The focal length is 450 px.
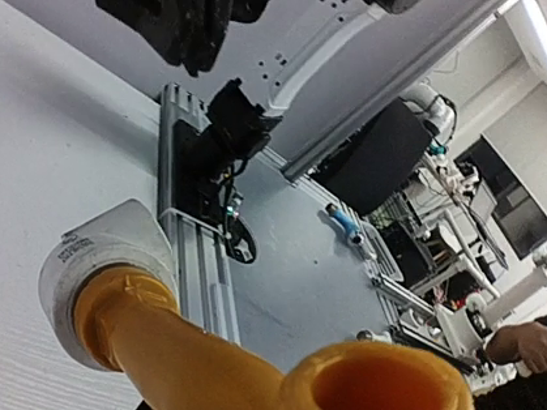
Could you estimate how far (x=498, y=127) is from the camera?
5300 millimetres

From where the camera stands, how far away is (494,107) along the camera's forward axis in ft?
17.26

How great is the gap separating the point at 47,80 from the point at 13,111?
9.8 cm

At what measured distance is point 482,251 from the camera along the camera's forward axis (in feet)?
7.89

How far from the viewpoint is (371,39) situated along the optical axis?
732 millimetres

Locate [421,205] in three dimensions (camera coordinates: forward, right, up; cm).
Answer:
(297.2, 102.3, -0.9)

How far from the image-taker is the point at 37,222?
1.222ft

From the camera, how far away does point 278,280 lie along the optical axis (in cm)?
62.6

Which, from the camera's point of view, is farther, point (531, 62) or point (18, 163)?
point (531, 62)

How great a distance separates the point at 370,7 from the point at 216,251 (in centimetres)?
34.2

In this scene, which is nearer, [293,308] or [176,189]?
[176,189]

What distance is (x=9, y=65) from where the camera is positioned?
0.46m

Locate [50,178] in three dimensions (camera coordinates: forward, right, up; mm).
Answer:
(419, -231, 26)

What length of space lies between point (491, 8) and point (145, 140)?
65.3 centimetres

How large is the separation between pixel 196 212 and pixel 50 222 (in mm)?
210

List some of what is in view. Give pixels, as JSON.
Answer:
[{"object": "faucet", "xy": [266, 405]}]

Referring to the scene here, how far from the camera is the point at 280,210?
770 millimetres

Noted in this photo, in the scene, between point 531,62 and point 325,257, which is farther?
point 531,62
